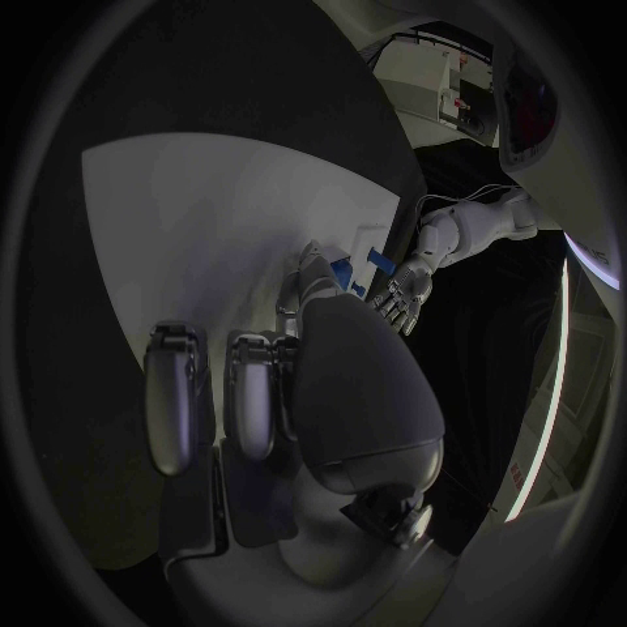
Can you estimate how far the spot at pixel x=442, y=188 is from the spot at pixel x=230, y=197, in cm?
The direct distance between the spot at pixel x=230, y=197 and the spot at pixel x=442, y=188 works out to 138.4 cm.
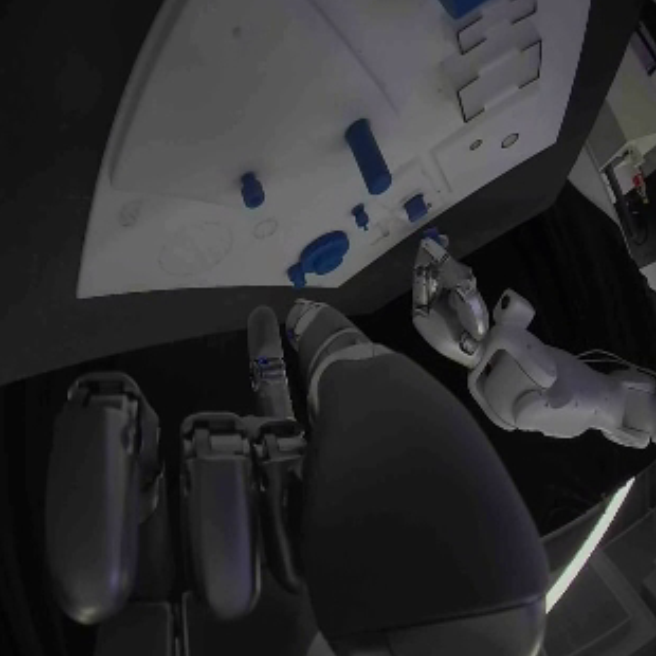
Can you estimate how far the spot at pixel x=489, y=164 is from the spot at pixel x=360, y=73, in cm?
The direct distance between the spot at pixel x=360, y=73 and the spot at pixel x=489, y=164 works out to 23.6 cm.
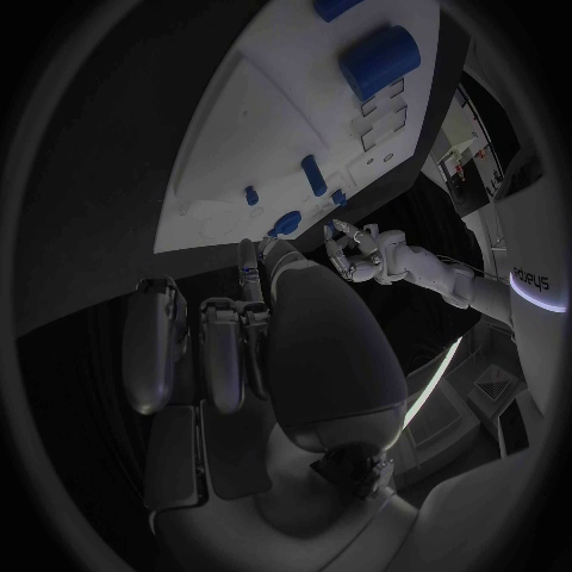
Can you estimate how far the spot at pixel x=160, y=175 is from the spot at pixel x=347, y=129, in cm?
The direct distance between the spot at pixel x=347, y=129 and the spot at pixel x=160, y=175 works out to 20.6 cm.
